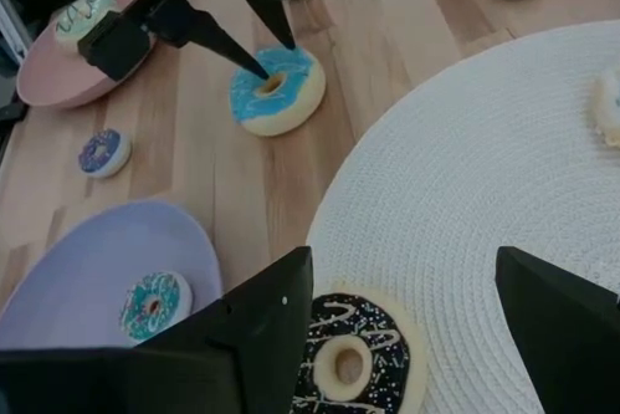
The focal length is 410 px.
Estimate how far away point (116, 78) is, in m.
0.235
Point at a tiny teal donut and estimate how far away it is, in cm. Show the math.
Pixel: (157, 307)
Opposite edges: (119, 322), (187, 285)
Span in pixels = sqrt((187 - 119)**2 + (322 - 285)**2) = 77 px
Physical span ~ 5.1 cm
Depth = focal length * physical span / span in pixels = 410 * 5.1 / 77 = 27.2 cm
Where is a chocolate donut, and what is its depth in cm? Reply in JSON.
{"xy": [360, 325], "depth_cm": 20.8}
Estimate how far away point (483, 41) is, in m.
0.308
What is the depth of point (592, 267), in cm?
21.2
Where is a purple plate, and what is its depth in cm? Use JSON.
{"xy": [143, 239], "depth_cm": 31.2}
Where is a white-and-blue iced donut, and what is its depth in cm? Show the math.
Pixel: (275, 102)
Opposite edges: (242, 123), (312, 57)
Span in pixels = sqrt((312 - 242)**2 + (123 - 57)**2) = 96 px
Physical span ~ 7.6 cm
Depth = focal length * physical span / span in pixels = 410 * 7.6 / 96 = 32.5 cm
